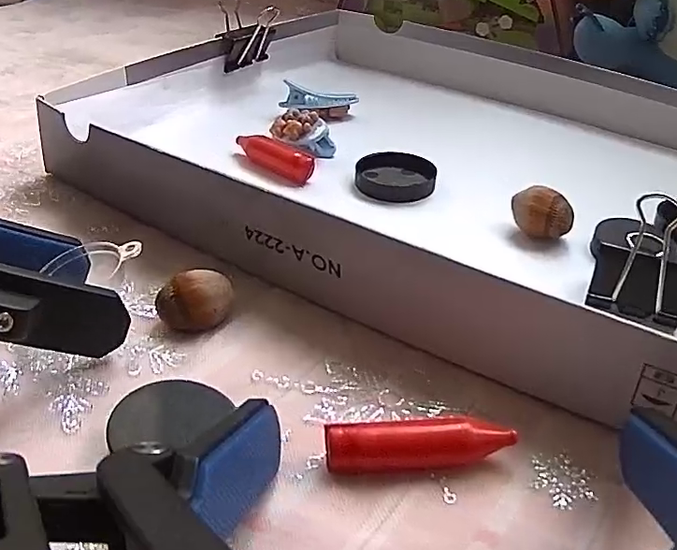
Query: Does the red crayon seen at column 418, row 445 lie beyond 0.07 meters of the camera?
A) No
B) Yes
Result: B
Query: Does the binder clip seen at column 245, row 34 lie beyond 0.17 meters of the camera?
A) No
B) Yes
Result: B
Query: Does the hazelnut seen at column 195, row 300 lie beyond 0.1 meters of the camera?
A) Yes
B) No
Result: A
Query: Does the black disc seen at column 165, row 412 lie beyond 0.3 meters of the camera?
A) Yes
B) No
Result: B
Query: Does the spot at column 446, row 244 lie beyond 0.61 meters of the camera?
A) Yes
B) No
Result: B
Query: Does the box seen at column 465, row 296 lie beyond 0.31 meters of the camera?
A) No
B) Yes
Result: A
